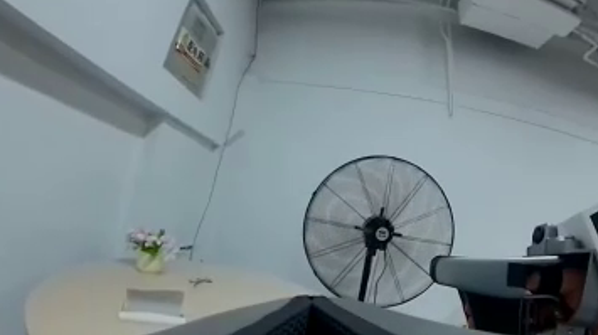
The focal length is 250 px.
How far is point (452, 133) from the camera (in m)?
1.93
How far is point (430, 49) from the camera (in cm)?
205.4
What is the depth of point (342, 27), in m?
2.14
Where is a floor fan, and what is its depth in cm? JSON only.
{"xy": [379, 218], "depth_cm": 129.1}
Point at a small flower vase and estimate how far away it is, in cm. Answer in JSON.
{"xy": [150, 263], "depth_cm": 85.5}
